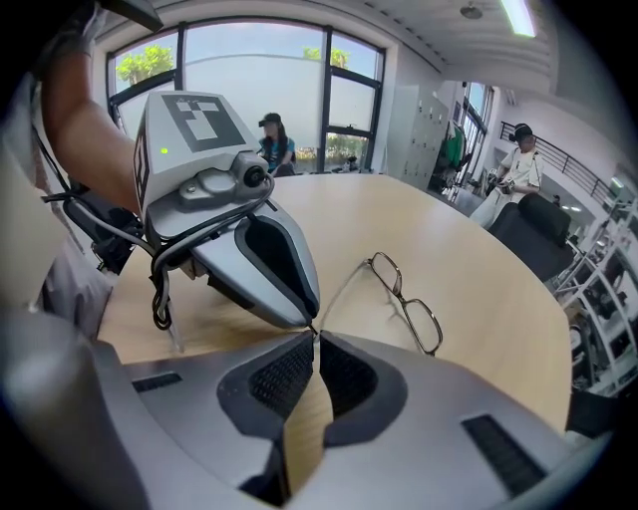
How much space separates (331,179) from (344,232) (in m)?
0.364

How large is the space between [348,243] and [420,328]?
16.4 centimetres

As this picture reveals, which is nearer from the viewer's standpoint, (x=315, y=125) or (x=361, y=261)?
(x=361, y=261)

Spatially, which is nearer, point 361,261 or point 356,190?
point 361,261

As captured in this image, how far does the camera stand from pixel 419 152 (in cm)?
168.5

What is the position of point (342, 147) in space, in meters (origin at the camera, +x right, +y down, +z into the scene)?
(0.368, -1.694, 2.006)

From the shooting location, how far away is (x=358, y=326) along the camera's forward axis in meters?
0.151

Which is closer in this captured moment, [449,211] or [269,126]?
[449,211]

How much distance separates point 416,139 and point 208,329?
261.8cm

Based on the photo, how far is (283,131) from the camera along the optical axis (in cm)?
125.5

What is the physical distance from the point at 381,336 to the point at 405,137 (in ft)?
8.068

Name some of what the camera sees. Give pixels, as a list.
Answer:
- glasses (402,298)

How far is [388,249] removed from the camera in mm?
245

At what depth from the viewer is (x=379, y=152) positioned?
2.016 metres

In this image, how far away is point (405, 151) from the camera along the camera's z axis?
1638 mm

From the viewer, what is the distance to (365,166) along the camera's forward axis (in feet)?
7.585

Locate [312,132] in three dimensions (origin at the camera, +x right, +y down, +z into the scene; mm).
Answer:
(-80, -1689, 1695)

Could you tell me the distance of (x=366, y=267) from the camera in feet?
0.701
